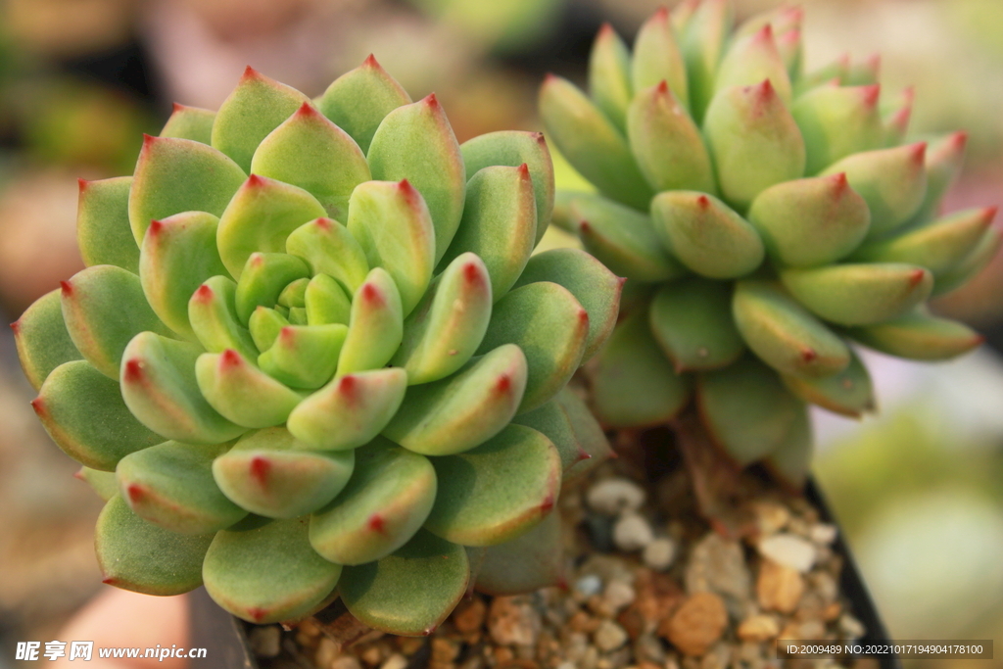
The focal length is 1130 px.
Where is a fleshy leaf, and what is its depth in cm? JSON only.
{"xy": [423, 163], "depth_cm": 12.2}
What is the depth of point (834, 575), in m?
0.17
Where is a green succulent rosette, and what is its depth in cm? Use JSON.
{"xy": [325, 359], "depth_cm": 11.9}
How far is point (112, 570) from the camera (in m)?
0.12
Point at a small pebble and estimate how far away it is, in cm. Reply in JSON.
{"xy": [696, 624], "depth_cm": 15.5}
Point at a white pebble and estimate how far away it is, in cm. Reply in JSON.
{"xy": [789, 550], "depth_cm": 16.6}
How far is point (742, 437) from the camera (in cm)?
15.4
